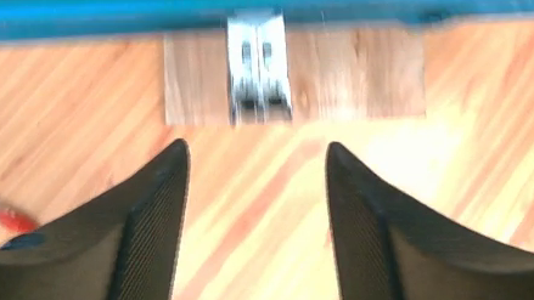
(1) Is 10 centimetres more than the distance from the fingertips to the grey metal stub near (258, 80)? Return a boolean.
Solution: true
